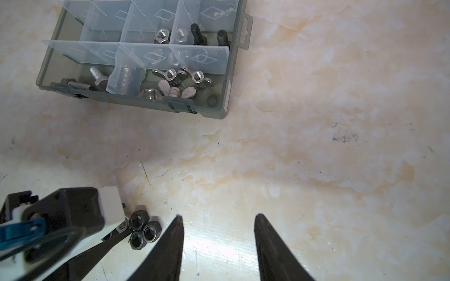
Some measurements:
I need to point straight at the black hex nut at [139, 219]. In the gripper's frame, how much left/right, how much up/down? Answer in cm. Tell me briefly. Move 10.7cm to the left and 10.8cm down.
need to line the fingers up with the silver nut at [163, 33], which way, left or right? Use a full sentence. The side of the gripper that the silver nut at [163, 33] is on is the left.
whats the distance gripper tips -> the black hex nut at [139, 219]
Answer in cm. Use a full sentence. The distance separating the black hex nut at [139, 219] from the fingertips is 17.4cm.
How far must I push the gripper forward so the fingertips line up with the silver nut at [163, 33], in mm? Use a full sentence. Projected onto the approach axis, the distance from the fingertips to the silver nut at [163, 33] comes to 233mm.
